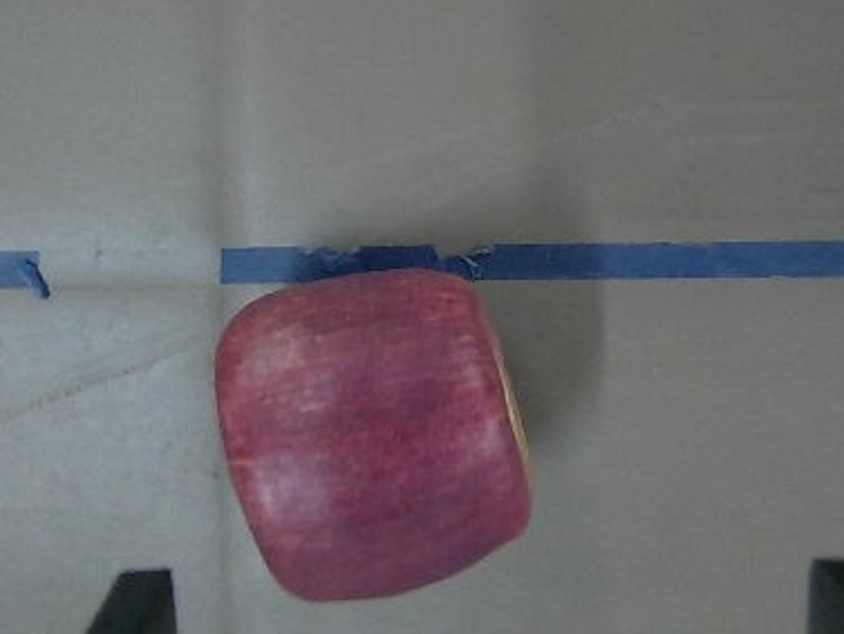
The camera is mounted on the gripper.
the dark maroon apple located at (x=374, y=449) lateral offset from jaws: Left 0.8 in.
EE-frame vertical error the dark maroon apple located at (x=374, y=449): Up 0.1 in.
